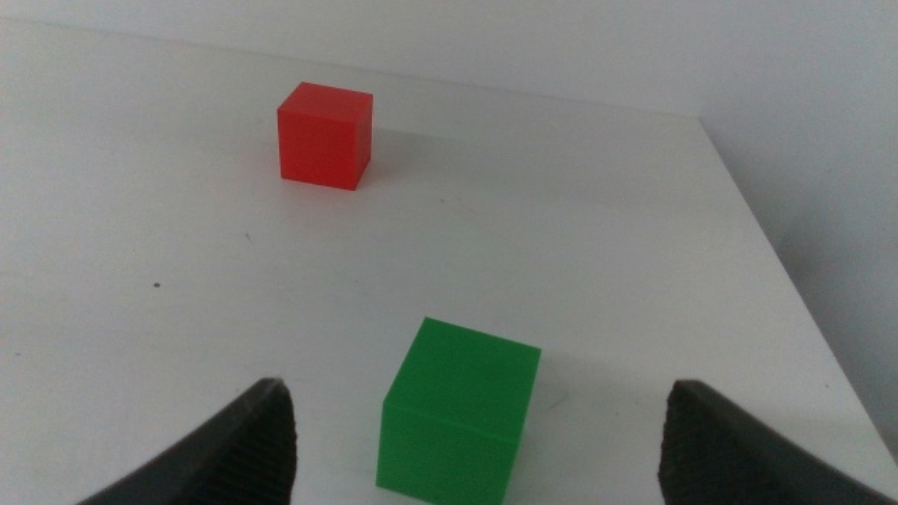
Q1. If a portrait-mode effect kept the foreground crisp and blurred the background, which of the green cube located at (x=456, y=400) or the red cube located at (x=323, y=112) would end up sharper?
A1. the green cube

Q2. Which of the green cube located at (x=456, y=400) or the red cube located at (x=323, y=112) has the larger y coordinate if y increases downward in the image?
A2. the green cube

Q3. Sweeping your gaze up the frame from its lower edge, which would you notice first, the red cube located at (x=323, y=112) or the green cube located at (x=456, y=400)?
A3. the green cube

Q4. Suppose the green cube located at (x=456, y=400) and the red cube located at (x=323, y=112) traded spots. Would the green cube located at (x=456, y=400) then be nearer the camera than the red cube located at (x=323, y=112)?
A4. no

